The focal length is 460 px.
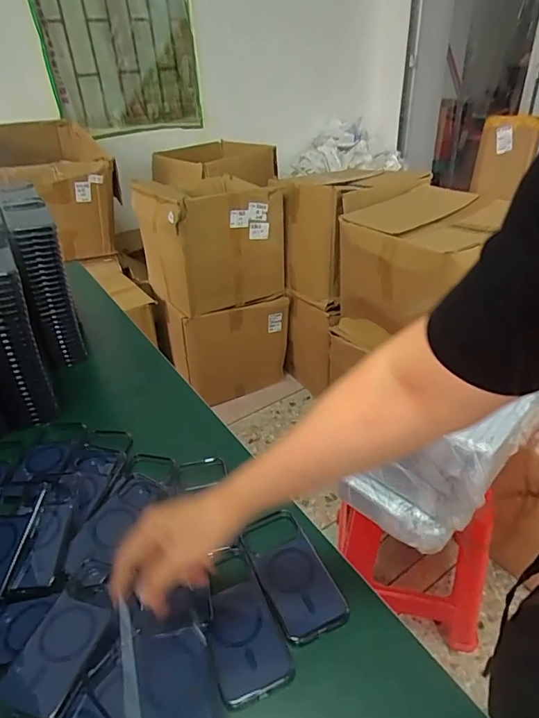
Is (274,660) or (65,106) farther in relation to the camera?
(65,106)

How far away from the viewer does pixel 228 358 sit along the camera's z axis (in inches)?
75.73

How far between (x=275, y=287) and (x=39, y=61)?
5.297 feet

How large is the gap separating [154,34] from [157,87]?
0.801ft

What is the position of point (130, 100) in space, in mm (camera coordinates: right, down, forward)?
(-725, -1353, 2407)

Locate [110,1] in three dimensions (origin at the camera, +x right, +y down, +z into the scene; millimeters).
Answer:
(-751, -1692, 2179)

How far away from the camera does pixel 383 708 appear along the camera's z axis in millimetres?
429

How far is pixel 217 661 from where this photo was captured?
0.453 metres

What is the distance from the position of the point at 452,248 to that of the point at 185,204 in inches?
33.91

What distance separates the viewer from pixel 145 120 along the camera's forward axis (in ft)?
8.213

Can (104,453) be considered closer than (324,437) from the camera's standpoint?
No

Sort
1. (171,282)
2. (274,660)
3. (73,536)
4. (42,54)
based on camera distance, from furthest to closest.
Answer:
(42,54) > (171,282) > (73,536) > (274,660)

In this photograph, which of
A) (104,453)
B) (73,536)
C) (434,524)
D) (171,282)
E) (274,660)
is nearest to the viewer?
(274,660)

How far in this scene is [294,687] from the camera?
1.448 feet

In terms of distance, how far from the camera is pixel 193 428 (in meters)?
1.021

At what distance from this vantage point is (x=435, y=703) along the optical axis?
0.431 meters

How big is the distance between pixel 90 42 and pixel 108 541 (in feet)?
8.130

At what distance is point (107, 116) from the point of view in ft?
7.806

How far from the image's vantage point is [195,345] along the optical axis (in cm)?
182.2

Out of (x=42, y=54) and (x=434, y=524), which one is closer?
(x=434, y=524)

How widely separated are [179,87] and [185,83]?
1.48 inches

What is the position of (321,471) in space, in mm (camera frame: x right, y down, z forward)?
(45, 97, 399)

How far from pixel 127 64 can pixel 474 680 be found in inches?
110.17
